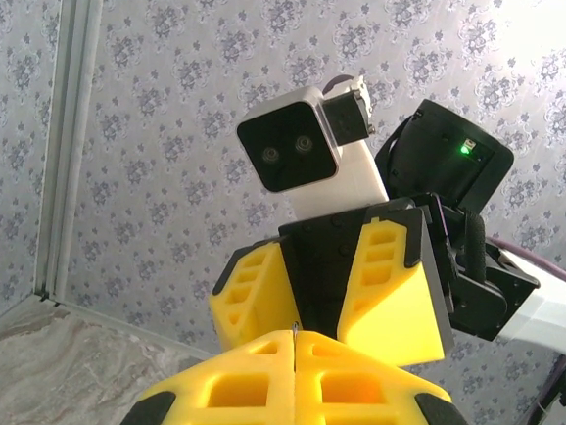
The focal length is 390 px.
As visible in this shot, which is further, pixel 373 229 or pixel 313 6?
pixel 313 6

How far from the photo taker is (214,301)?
158mm

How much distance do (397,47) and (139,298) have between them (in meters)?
0.67

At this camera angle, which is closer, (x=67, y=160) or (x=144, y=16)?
(x=144, y=16)

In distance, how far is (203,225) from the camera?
2.370ft

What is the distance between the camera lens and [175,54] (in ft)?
2.03

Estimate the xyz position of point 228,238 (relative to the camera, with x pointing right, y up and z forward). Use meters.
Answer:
(-0.102, -0.049, 0.725)

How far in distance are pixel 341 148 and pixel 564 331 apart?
243 mm

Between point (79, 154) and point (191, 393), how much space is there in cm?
73.5

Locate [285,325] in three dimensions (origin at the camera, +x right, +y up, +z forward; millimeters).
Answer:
(1, -50, 169)

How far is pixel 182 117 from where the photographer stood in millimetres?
653

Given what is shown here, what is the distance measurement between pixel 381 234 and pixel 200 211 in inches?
23.17

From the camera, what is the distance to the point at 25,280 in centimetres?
74.1

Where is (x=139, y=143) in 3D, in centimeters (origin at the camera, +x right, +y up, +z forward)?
(-25.3, 12.2, 68.0)

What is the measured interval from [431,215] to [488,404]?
2.598 ft

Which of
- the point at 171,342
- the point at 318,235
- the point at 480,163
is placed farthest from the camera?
the point at 171,342

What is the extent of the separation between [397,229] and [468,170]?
12.0 cm

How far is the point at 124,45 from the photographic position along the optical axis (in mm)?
622

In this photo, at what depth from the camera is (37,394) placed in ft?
1.90

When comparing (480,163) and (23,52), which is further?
(23,52)

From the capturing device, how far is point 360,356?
0.249ft

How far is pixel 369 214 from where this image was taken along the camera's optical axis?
0.578 feet

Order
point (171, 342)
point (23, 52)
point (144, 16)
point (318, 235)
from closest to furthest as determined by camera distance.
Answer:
point (318, 235) < point (23, 52) < point (144, 16) < point (171, 342)
